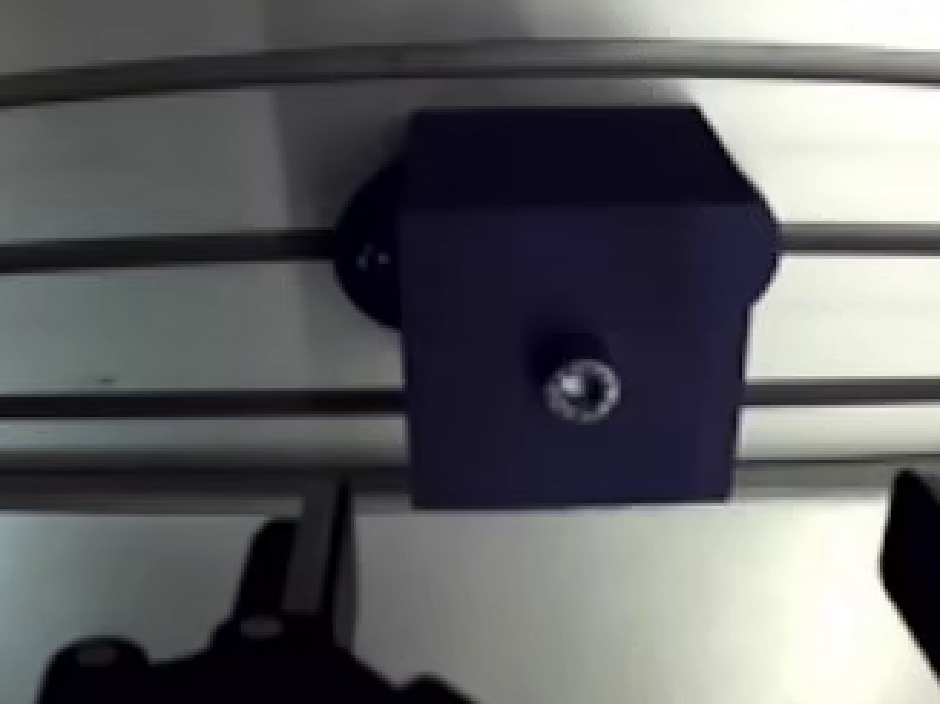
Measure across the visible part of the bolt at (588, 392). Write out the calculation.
Actual span ≈ 1.6 cm
Opposite edges: (544, 392), (619, 392)
Span in pixels = 619 − 544 = 75 px
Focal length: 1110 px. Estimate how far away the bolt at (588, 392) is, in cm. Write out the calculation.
Distance from the camera = focal length × actual span ÷ span in pixels = 1110 × 1.6 ÷ 75 = 23.7 cm
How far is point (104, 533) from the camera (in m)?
0.34
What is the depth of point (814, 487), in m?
0.33
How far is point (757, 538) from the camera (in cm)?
33.5
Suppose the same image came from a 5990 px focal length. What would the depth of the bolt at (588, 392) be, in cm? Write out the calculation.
Distance from the camera = focal length × actual span ÷ span in pixels = 5990 × 1.6 ÷ 75 = 127.8 cm
